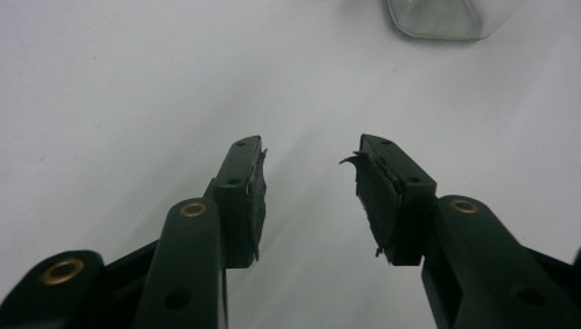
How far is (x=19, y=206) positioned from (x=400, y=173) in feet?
0.550

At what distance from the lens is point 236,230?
7.9 centimetres

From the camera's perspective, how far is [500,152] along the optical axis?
173mm

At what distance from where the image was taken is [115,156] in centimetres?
14.8

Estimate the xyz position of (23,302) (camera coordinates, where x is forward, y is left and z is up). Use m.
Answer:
(0.052, 0.047, -0.024)

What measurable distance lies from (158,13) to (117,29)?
24 mm

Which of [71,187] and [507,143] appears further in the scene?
[507,143]

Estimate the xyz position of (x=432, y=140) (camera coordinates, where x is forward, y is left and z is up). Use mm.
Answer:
(170, -81, 14)

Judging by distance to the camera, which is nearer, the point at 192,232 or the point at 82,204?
the point at 192,232

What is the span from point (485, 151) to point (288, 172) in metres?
0.117

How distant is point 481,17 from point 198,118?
0.624ft

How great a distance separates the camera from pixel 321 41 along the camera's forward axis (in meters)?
0.178

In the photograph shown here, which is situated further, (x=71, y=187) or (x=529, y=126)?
(x=529, y=126)

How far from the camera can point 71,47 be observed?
0.160m

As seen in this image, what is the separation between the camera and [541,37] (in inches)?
7.79

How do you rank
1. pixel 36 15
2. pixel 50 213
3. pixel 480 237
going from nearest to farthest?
pixel 480 237 < pixel 50 213 < pixel 36 15

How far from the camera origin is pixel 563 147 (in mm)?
179

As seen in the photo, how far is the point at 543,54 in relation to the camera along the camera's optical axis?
195 mm

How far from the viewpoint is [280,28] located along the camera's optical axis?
17.7cm

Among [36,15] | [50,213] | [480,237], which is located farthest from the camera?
[36,15]

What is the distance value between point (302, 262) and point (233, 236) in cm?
7.5

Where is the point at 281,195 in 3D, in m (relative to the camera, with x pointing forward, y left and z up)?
(0.153, 0.005, -0.016)

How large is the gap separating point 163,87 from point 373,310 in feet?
0.516
